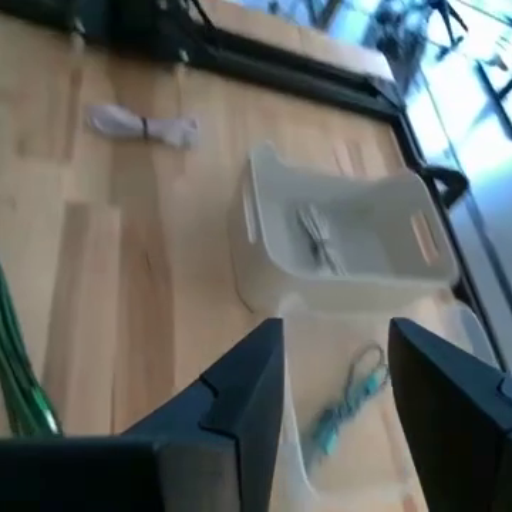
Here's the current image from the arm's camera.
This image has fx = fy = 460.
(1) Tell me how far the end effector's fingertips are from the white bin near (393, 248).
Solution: About 40.6 centimetres
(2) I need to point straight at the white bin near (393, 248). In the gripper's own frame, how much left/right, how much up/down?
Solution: Right: 9.2 centimetres, down: 11.1 centimetres
